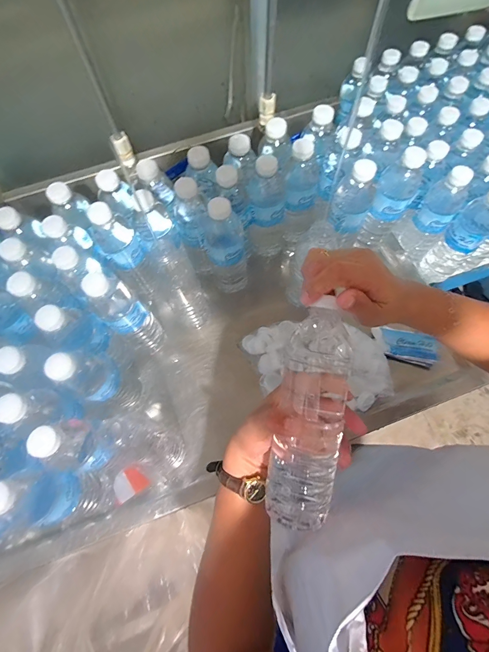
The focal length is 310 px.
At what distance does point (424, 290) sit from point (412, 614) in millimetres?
260

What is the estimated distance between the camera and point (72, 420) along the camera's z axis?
41.8cm

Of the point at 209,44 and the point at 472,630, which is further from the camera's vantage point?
the point at 209,44

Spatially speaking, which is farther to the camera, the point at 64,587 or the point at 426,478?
the point at 64,587

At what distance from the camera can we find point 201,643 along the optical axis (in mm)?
292

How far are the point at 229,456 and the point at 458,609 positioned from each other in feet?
0.659

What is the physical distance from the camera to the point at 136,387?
55.2 centimetres

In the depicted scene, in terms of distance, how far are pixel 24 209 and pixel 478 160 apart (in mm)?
841

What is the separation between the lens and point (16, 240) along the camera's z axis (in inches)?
16.60

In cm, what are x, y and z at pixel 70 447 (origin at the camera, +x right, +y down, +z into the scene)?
(-22.3, 15.6, 40.3)

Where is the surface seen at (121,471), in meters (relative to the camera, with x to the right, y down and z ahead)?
(-0.192, 0.226, 0.490)

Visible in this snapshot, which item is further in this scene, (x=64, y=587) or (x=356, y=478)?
(x=64, y=587)

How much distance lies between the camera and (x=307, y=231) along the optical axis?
0.619 m

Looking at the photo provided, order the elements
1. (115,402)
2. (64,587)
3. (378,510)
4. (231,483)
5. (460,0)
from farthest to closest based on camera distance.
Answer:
(64,587)
(460,0)
(115,402)
(231,483)
(378,510)

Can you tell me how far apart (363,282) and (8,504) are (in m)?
0.399

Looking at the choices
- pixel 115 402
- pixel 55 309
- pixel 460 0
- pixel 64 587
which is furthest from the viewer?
pixel 64 587

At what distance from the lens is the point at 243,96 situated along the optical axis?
642 millimetres

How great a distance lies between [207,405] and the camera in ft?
1.758

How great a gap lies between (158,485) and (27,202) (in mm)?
573

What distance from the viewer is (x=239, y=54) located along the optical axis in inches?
22.87

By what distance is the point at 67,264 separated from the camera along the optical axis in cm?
41.5

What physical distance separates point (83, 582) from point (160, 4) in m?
1.439

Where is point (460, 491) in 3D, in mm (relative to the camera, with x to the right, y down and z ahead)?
(172, 132, 251)
